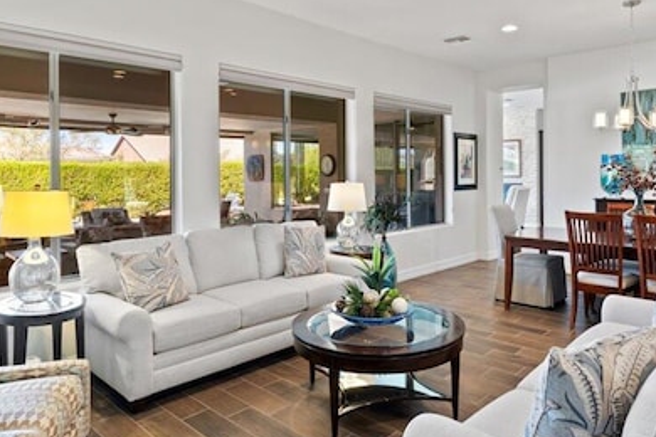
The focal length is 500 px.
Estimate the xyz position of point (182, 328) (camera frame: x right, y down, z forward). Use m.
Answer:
(-0.86, 0.65, 3.10)

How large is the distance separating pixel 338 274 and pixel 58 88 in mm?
2542

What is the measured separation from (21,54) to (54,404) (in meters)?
2.56

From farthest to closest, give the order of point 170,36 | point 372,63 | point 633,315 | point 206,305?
1. point 372,63
2. point 170,36
3. point 206,305
4. point 633,315

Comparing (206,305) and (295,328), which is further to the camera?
(206,305)

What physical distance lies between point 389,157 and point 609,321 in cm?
389

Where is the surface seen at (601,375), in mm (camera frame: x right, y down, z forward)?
(754, 430, 1347)

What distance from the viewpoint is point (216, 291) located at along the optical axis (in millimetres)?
3768

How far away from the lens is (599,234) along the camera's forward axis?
388cm

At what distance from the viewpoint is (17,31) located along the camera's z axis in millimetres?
3335

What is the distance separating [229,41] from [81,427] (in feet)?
10.7

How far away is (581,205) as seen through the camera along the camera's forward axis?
6.16m

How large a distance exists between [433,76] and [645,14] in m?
2.65

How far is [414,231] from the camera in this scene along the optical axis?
6.43 metres

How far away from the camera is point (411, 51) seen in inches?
244

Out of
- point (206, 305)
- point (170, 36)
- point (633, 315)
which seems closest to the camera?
point (633, 315)

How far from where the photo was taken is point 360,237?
222 inches

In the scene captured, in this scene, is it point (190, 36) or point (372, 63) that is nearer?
point (190, 36)

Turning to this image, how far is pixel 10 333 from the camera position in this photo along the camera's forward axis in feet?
11.0

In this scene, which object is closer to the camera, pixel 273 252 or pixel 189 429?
pixel 189 429

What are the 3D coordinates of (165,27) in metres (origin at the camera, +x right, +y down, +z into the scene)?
(-1.29, -1.54, 4.00)

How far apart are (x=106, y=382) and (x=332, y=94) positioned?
351 centimetres

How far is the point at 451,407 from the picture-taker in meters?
2.85
